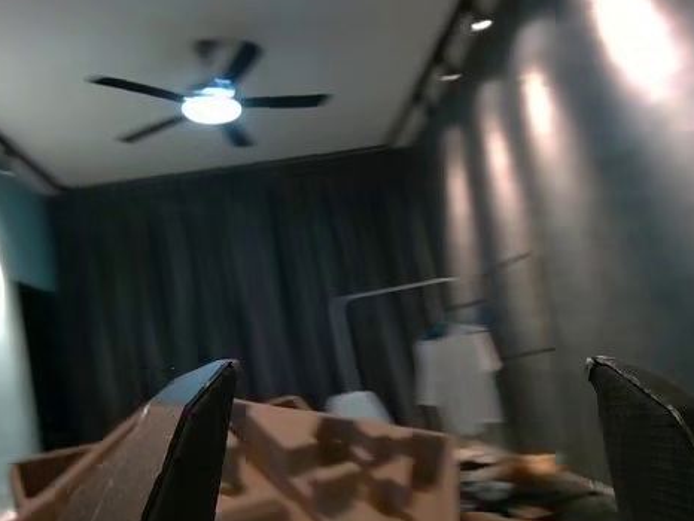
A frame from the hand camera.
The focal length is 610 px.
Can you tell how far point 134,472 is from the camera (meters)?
That's 0.07 meters.
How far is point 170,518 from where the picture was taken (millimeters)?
75 millimeters.
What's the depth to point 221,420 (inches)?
Maybe 4 inches.
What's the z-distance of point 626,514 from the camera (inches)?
Its depth is about 3 inches.
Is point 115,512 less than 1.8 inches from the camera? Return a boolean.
false
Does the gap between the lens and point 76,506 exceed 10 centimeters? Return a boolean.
false
